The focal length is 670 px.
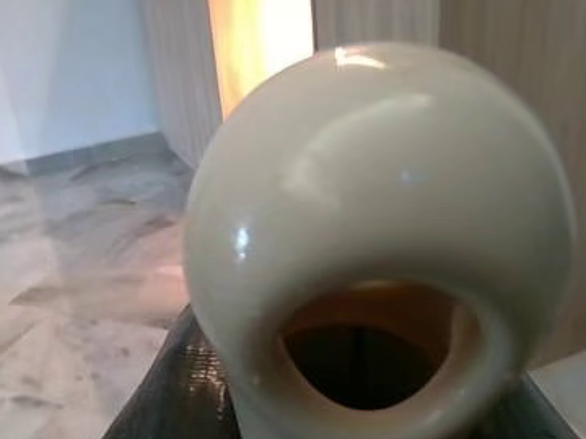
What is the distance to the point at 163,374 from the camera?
2.72 inches

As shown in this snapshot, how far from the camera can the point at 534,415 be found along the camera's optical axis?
6.6 cm

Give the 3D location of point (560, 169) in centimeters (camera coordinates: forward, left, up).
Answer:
(5.5, -2.2, 0.4)

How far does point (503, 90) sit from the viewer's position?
55mm

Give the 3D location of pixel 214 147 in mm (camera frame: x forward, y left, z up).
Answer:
(55, 7, 6)

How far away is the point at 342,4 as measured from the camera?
45.23 inches

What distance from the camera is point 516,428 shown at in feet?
0.21

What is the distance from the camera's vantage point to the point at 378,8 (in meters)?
1.05

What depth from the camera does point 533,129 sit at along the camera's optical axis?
0.05m

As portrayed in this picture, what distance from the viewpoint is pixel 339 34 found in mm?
1180

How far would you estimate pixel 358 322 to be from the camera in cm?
6.2
